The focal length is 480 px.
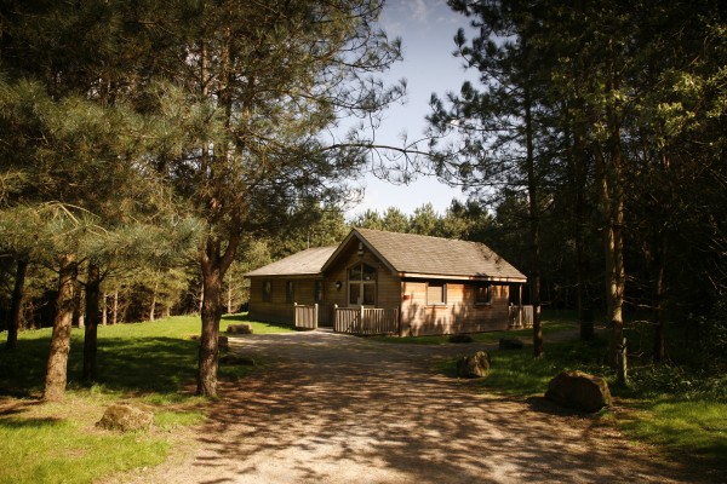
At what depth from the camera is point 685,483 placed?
553 centimetres

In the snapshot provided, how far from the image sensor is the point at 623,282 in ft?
34.4

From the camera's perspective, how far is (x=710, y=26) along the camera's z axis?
6770 millimetres

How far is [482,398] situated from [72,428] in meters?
7.25

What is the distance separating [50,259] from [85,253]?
2238mm

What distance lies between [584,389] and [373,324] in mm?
13957

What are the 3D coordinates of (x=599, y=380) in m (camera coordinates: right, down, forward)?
(4.26, 2.51, 8.72)

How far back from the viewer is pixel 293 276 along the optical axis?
28453 mm

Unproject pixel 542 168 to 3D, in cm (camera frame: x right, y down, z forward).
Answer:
(490, -201, 1324)

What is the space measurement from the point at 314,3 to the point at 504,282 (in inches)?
875

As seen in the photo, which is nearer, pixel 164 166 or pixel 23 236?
pixel 23 236

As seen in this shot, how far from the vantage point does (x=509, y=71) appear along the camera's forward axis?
1310 centimetres

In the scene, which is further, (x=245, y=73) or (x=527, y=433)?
(x=245, y=73)

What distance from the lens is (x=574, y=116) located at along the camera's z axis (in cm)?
965

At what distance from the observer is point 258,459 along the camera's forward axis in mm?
6320

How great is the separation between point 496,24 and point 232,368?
36.6ft

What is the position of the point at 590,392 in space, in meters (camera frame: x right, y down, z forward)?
(4.00, 2.65, 8.49)

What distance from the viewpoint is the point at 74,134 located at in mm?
6133

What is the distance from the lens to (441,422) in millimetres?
8039

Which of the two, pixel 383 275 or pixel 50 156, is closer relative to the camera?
pixel 50 156

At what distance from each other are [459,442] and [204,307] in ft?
18.6

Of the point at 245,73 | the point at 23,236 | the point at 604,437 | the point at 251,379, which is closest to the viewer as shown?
the point at 23,236

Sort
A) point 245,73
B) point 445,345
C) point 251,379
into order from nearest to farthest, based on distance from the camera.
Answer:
point 245,73 < point 251,379 < point 445,345
